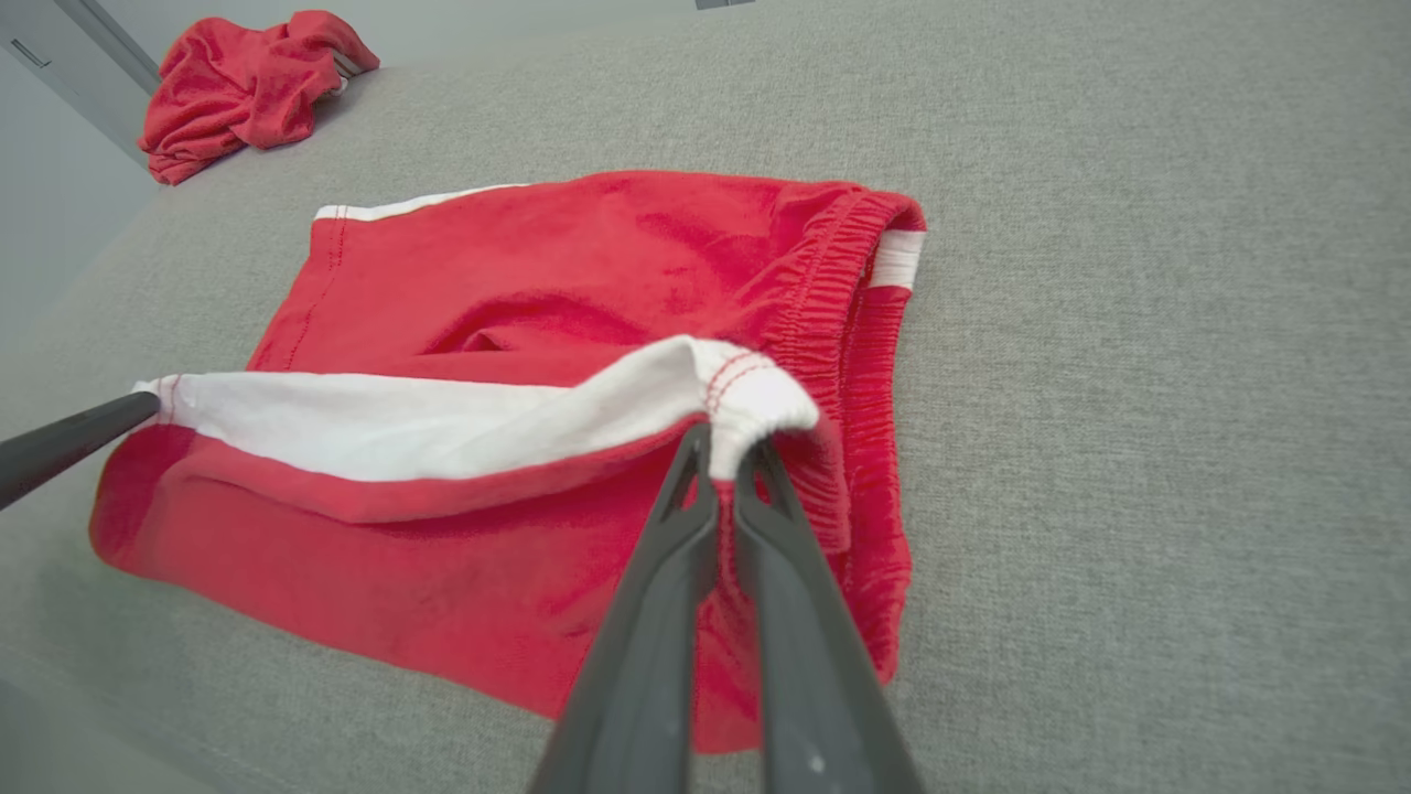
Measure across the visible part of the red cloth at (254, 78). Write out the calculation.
Actual size ~ 18.5 cm
Opposite edges: (147, 116), (360, 41)
Size in the image = sqrt((360 - 147)**2 + (116 - 41)**2) = 226 px
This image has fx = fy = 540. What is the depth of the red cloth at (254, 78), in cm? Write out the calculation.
Distance from the camera = focal length * actual size / size in the image = 540 * 18.5 / 226 = 44.2 cm
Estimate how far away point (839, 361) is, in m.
0.159
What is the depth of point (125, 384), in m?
0.285
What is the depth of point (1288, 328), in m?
0.155
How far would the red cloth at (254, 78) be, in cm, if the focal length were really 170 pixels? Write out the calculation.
Distance from the camera = focal length * actual size / size in the image = 170 * 18.5 / 226 = 13.9 cm
